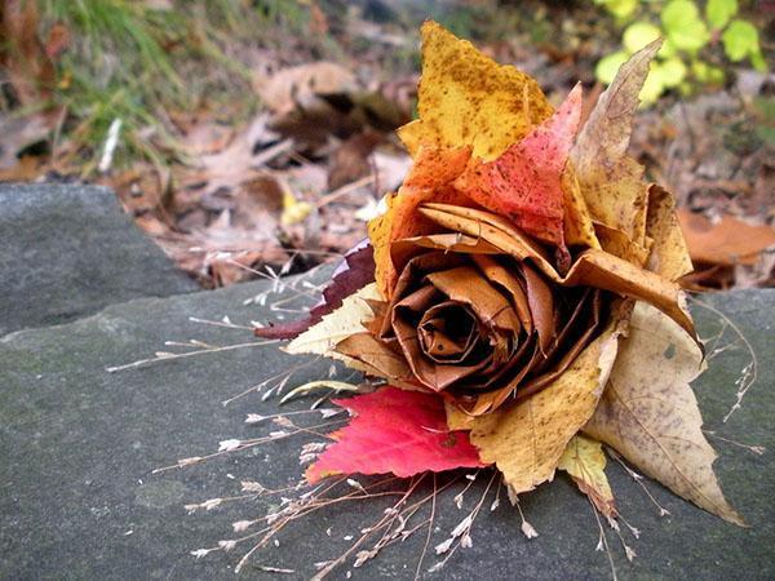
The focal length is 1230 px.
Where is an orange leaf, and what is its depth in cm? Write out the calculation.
Location: (407, 204)
Edges: (377, 287), (461, 147)
Size in the image = √((461 − 377)² + (287 − 147)²) = 163 px
Physical size ≈ 5.5 cm
Depth = focal length × physical size / size in the image = 1230 × 5.5 / 163 = 41.5 cm
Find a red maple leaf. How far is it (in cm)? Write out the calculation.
Location: (394, 438)
Edges: (309, 468), (466, 433)
Size in the image = √((466 − 309)² + (468 − 433)²) = 161 px
Physical size ≈ 5.4 cm
Depth = focal length × physical size / size in the image = 1230 × 5.4 / 161 = 41.3 cm
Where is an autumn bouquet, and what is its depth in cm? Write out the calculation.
Location: (517, 297)
Edges: (466, 41), (544, 479)
Size in the image = √((544 − 466)² + (479 − 41)²) = 445 px
Physical size ≈ 15.1 cm
Depth = focal length × physical size / size in the image = 1230 × 15.1 / 445 = 41.7 cm
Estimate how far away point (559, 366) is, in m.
0.41
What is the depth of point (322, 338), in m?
0.43
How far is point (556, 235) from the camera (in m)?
0.41
